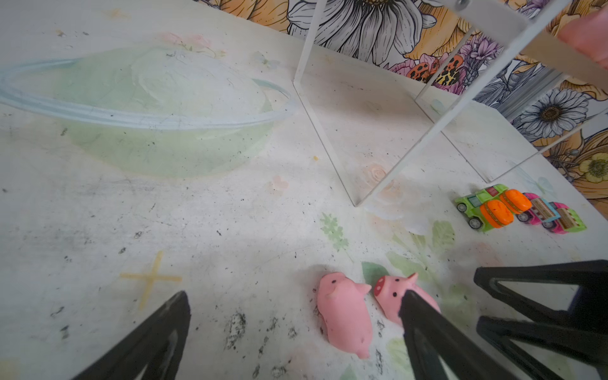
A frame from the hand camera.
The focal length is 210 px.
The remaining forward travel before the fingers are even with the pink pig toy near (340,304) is 2.9 centimetres.
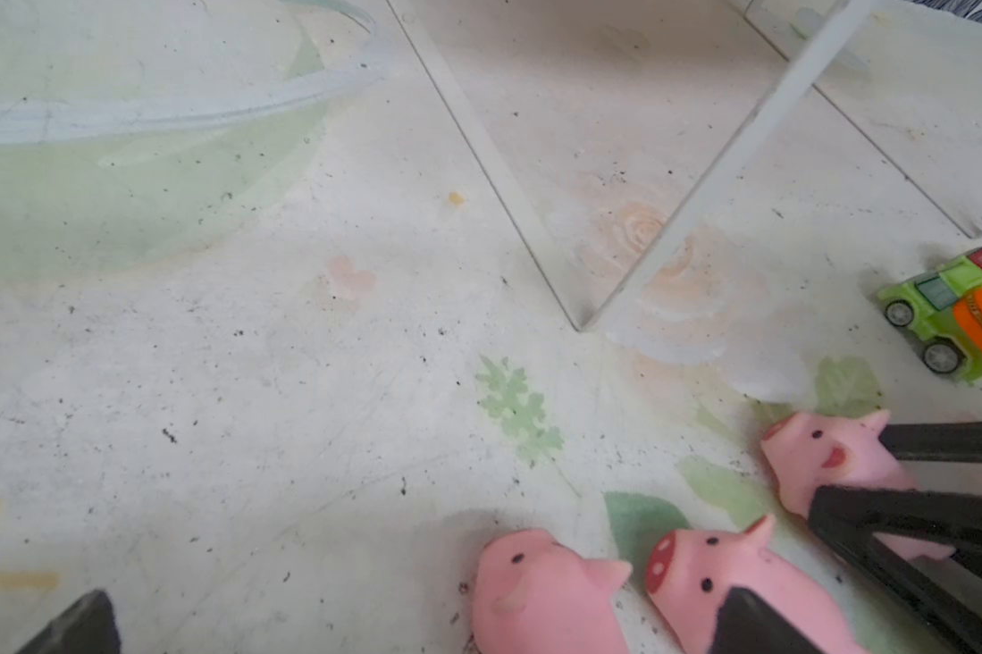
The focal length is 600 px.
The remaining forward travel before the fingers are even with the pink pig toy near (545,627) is 2.2 centimetres.
